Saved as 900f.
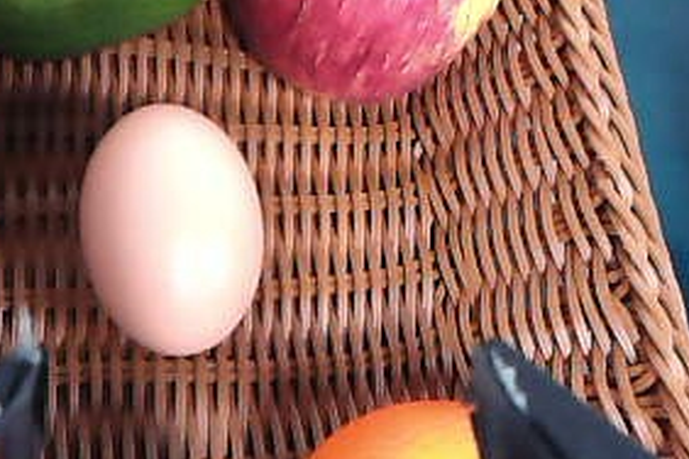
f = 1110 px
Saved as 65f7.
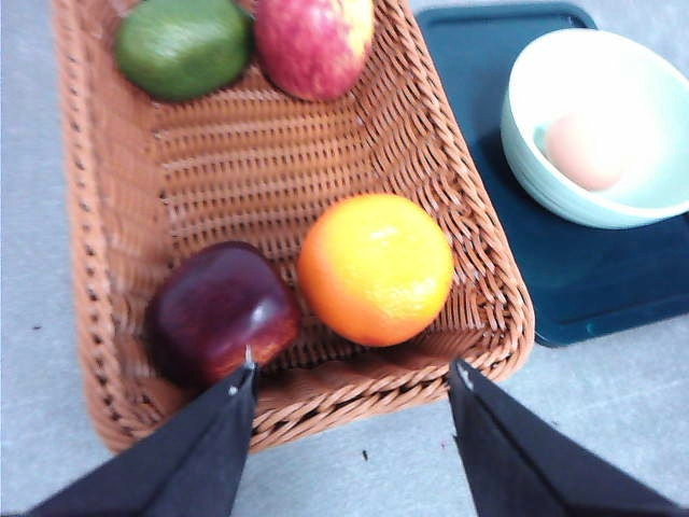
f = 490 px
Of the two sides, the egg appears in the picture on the right.
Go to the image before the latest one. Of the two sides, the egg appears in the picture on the left.
